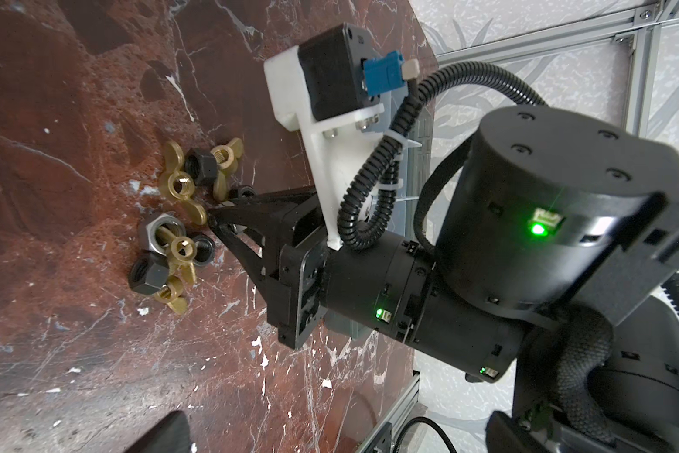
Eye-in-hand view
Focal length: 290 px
<question>How far are the pincers' tips from the nut seen at (148, 271)?</question>
<answer>roughly 13.9 cm</answer>
